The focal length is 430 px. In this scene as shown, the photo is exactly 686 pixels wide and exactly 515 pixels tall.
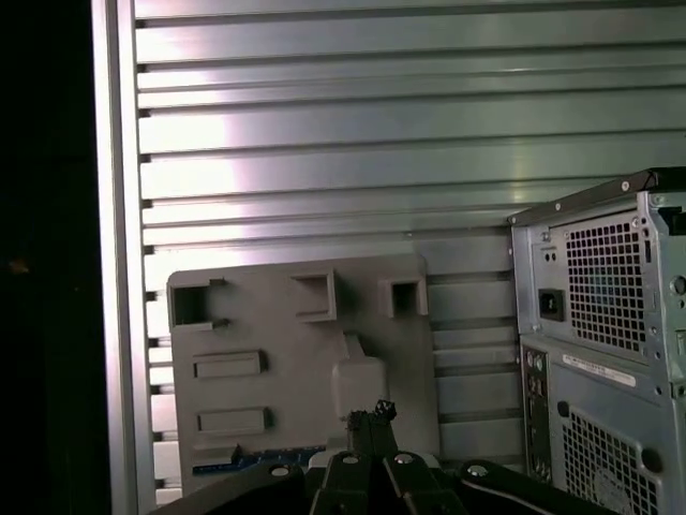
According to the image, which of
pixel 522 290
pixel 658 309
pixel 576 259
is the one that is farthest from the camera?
pixel 522 290

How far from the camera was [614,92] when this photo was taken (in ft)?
1.229

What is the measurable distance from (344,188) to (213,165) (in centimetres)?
11.4

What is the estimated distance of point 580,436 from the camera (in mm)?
271

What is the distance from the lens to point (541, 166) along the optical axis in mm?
371

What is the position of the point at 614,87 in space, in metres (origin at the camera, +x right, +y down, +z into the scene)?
(0.244, -0.157, 0.375)

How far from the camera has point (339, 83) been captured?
369mm

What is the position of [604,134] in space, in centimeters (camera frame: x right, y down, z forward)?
(23.3, -11.4, 37.4)

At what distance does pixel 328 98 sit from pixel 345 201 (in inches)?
3.60

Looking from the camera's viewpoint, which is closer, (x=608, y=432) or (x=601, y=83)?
(x=608, y=432)

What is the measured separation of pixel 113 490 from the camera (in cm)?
35.6

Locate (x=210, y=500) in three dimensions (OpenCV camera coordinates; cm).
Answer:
(-2.9, 5.2, 9.3)

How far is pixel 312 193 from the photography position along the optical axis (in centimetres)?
36.6

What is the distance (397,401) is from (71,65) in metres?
1.304

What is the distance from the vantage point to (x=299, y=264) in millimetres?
357

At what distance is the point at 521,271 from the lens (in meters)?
0.358

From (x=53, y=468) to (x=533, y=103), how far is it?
1.381m

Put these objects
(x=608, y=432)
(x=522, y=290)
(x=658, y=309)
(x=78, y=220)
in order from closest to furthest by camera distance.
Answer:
(x=658, y=309) → (x=608, y=432) → (x=522, y=290) → (x=78, y=220)

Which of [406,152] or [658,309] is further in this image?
[406,152]

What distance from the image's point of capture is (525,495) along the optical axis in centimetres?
10.4

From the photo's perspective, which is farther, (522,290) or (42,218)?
(42,218)

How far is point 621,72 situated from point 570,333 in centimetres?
24.7

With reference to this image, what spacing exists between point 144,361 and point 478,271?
0.296 m
